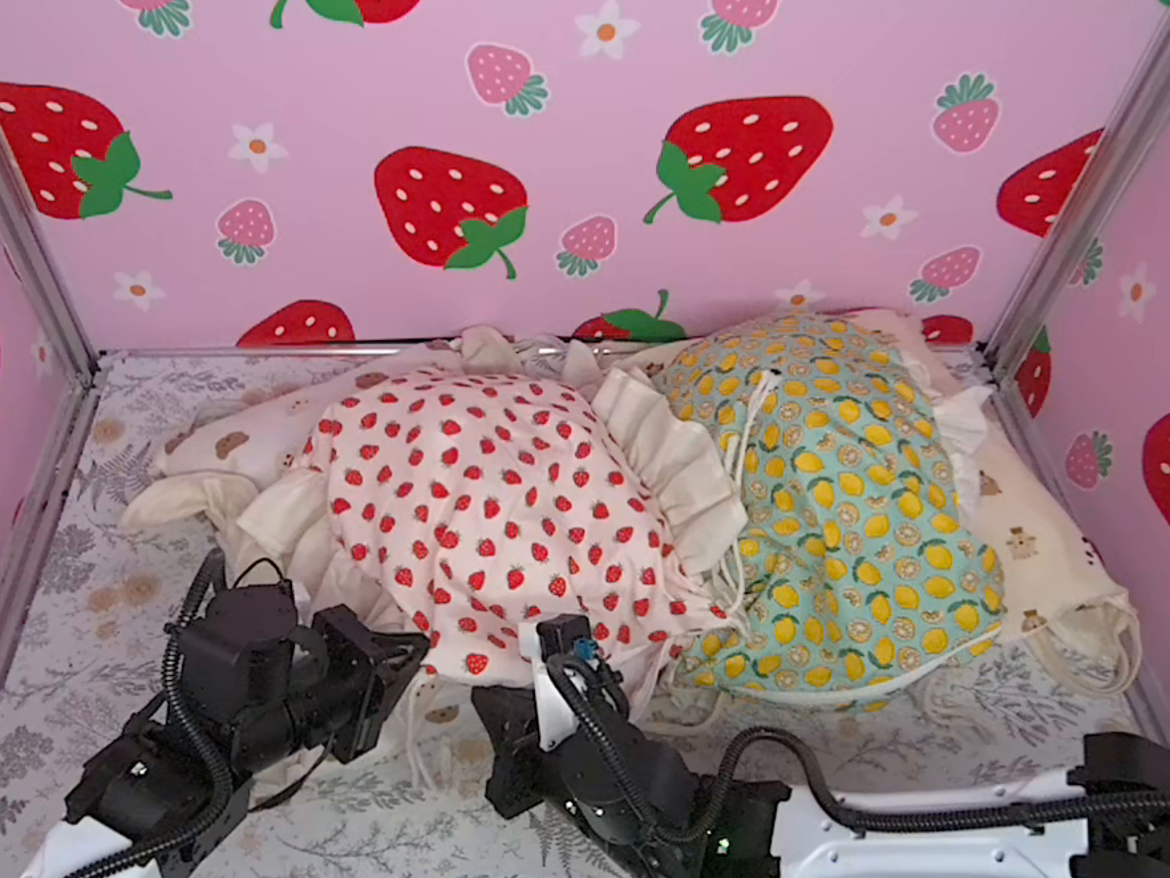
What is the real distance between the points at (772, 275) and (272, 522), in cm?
69.3
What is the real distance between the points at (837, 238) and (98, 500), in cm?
91.9
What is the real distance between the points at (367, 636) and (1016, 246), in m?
0.912
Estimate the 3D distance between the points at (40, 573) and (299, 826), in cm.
41.5
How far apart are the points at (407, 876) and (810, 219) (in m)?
0.833
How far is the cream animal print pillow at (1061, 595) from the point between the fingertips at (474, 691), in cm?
58.5
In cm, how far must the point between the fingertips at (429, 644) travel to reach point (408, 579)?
5.8
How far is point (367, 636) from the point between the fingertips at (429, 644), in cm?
6.0
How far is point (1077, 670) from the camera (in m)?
0.967
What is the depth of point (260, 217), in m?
1.133
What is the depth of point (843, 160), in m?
1.076
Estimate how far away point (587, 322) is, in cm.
127.9
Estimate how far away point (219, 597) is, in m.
0.610
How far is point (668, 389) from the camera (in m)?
1.039
